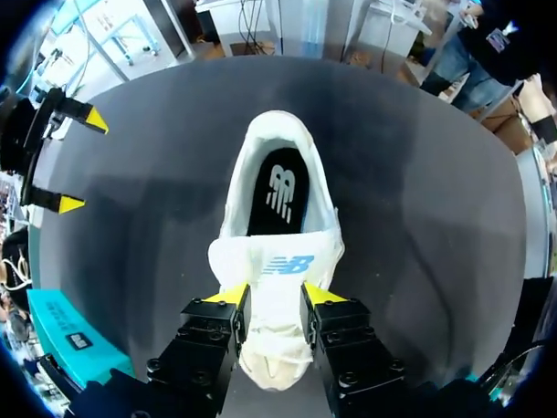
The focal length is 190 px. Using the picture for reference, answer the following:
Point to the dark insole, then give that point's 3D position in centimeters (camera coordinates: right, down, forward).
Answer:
[279,192], at (0.1, -1.7, 19.6)

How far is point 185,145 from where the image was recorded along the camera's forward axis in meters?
0.27

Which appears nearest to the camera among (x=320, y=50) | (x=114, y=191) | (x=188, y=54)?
(x=114, y=191)

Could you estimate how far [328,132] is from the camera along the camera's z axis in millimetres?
262

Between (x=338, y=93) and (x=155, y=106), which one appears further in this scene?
(x=155, y=106)

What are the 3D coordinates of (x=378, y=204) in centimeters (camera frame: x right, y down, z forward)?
(13.5, -0.6, 23.7)

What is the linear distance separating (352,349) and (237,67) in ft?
1.42

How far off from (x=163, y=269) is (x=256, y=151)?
21.3cm

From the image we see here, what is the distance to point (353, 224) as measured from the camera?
234 millimetres

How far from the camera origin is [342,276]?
0.22m

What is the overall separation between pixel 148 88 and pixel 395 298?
2.115ft

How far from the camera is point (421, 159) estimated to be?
246mm

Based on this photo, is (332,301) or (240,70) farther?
(240,70)

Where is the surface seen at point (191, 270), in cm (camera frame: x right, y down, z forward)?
(-11.8, 8.3, 23.3)

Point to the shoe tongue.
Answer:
[279,265]

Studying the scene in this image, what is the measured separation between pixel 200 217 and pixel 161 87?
339 millimetres

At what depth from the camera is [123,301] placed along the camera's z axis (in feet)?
0.74

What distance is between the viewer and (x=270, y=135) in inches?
6.09

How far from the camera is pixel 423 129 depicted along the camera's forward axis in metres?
0.26
